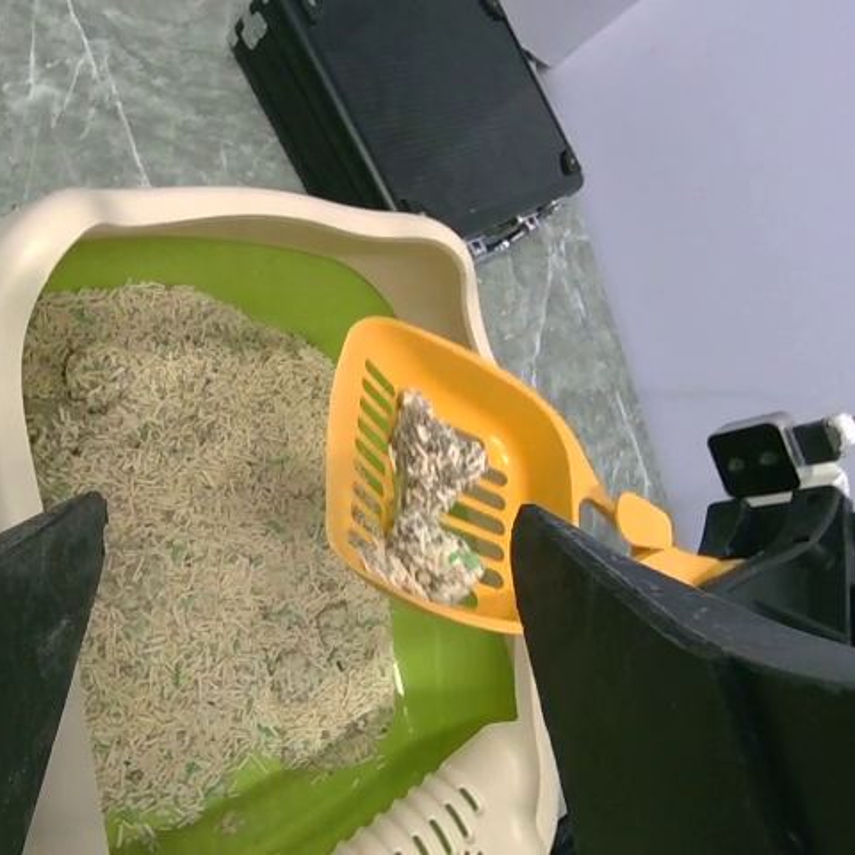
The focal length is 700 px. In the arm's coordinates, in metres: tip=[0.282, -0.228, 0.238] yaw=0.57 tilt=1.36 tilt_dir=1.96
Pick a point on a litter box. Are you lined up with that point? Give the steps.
Litter box: at (310, 266)
Spot straight below the gripper: (9, 622)
Offset right in the image ~ 0.102 m
Offset up in the image ~ 0.195 m
Image right, in the arm's axes = (cos(yaw), sin(yaw)) = (cos(0.57), sin(0.57)) = (0.842, 0.540)
Image up, in the arm's axes = (-sin(yaw), cos(yaw)) = (-0.540, 0.842)
Move = offset right * image right + offset up * image up = 0.102 * (0.842, 0.540) + 0.195 * (-0.540, 0.842) = (-0.019, 0.219) m
Goal = tip + move = (0.282, -0.228) + (-0.019, 0.219) = (0.263, -0.009) m
Distance to move = sqrt((-0.019)**2 + 0.219**2) = 0.220 m
Lined up (within 0.02 m)? 0.220 >= 0.02, so no
